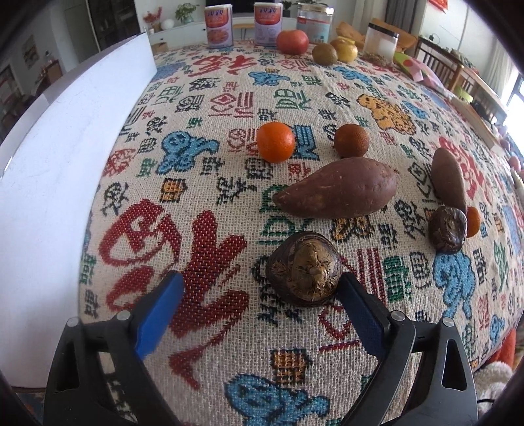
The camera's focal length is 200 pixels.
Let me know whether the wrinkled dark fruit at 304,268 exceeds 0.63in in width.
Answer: Yes.
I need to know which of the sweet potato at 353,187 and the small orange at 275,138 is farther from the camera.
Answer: The small orange.
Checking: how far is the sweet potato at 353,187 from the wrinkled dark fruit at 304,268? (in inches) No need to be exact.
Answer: 2in.
